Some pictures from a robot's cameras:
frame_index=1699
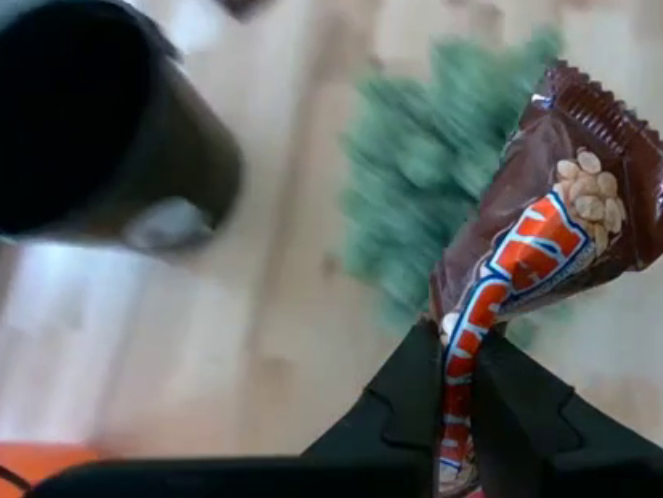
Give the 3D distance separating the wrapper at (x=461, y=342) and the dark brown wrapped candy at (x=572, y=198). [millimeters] Roughly 33 millimeters.
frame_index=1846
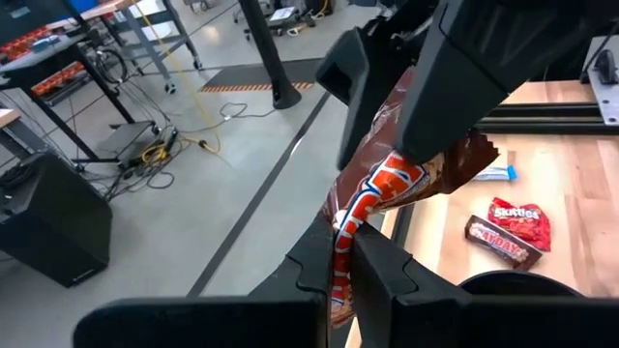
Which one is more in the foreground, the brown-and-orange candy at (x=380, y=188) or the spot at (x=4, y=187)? The brown-and-orange candy at (x=380, y=188).
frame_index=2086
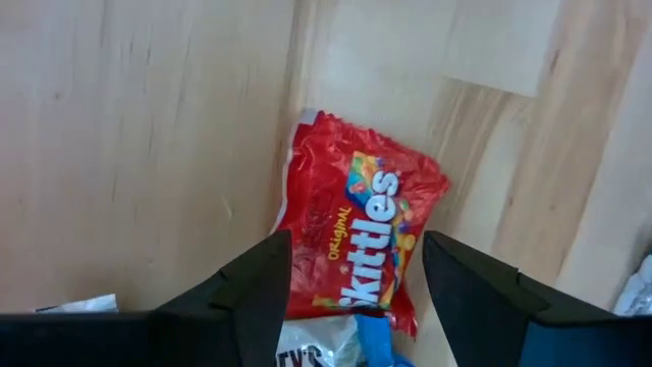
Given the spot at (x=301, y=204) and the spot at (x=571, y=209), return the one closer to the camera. The spot at (x=301, y=204).
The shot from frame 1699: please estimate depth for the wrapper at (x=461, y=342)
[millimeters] Roughly 91 millimeters.
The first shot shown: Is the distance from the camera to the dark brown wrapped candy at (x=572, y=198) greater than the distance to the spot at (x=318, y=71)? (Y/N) N.
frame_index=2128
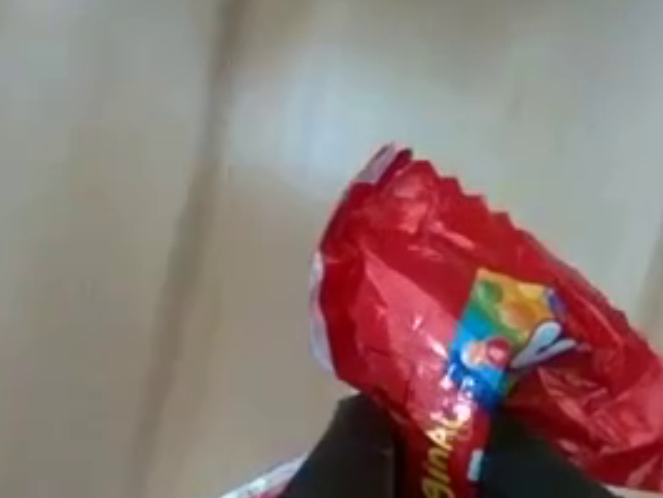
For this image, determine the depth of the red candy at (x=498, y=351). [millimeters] Roughly 91 millimeters.
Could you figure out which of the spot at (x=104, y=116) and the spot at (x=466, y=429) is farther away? The spot at (x=104, y=116).
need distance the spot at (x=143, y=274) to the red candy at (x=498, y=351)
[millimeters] Roughly 84 millimeters.
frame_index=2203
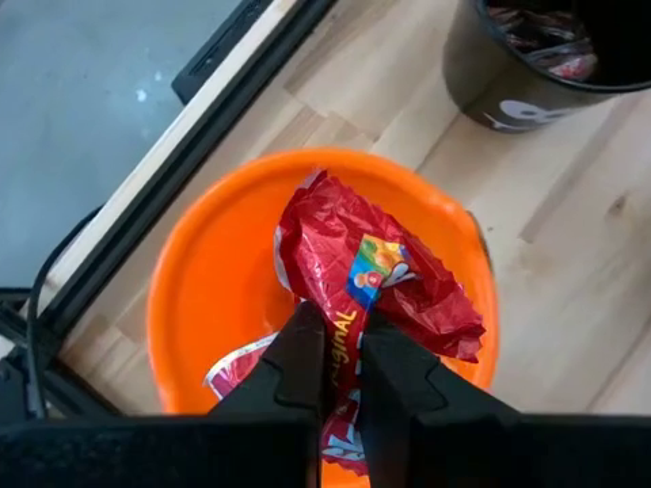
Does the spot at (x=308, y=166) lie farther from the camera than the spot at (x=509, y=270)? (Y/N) N.
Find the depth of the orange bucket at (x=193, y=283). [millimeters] Roughly 230 millimeters.
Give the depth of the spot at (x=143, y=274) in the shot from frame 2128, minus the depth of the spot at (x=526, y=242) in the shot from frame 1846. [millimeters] -284 millimeters.
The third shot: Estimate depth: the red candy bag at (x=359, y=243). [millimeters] Roughly 116 millimeters.
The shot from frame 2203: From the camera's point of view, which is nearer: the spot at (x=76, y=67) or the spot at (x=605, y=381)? The spot at (x=605, y=381).
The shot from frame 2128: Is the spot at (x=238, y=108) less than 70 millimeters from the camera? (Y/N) N.
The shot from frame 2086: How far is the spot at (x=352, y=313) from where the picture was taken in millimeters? Roughly 124 millimeters.
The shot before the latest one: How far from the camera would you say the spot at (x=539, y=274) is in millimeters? Roughly 99 millimeters.
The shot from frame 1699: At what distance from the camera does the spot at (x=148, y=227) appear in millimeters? Roughly 323 millimeters.
